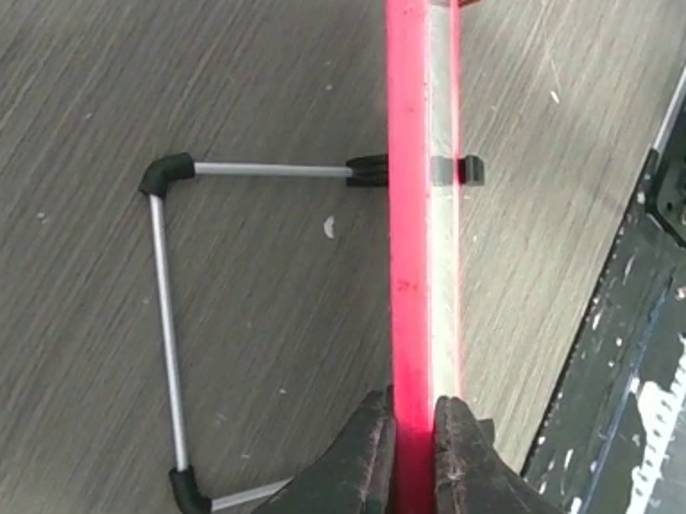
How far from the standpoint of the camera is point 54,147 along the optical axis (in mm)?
318

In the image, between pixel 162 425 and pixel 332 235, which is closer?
pixel 162 425

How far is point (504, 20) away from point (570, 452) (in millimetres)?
270

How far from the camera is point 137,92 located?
0.336 metres

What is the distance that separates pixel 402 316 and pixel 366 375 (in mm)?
277

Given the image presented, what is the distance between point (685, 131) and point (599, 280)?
13.4 centimetres

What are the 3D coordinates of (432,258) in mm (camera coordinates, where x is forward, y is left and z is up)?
(124, -15, 0)

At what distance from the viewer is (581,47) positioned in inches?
19.36

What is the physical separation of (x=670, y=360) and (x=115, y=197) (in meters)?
0.405

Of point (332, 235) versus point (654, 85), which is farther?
point (654, 85)

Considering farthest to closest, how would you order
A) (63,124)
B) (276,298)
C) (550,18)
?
(550,18), (276,298), (63,124)

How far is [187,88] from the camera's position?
34.8 cm

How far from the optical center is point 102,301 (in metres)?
0.326

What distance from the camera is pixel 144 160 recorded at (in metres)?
0.337

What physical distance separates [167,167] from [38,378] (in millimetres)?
99

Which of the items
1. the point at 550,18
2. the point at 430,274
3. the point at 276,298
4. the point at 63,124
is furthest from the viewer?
the point at 550,18

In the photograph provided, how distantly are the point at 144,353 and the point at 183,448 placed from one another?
4.5cm

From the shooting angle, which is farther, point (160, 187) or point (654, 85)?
point (654, 85)

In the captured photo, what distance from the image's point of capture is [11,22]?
1.022 feet

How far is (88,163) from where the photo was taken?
0.325 metres

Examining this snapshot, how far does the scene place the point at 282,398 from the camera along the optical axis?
1.211 feet

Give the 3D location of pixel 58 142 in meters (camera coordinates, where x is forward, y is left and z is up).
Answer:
(0.319, 0.110, 0.044)

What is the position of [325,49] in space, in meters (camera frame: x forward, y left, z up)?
(0.386, 0.007, 0.100)
